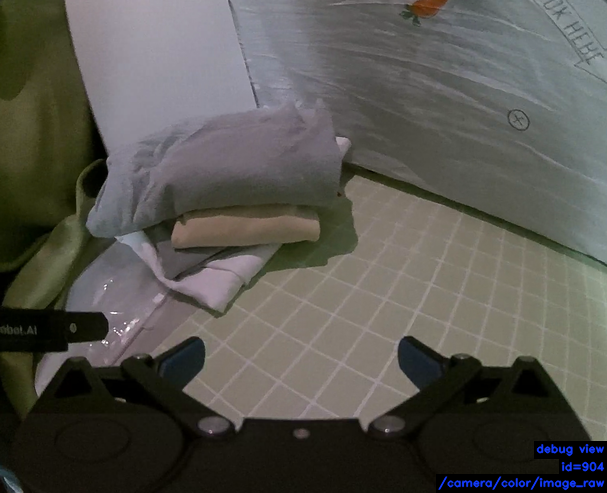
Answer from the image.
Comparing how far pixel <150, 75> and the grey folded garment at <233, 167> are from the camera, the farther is pixel <150, 75>.
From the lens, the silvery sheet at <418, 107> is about 14.1 inches away.
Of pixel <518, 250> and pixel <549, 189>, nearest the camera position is pixel <549, 189>.
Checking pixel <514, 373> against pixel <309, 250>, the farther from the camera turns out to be pixel <309, 250>.
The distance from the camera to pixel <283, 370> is 10.7 inches.
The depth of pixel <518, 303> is 11.5 inches.
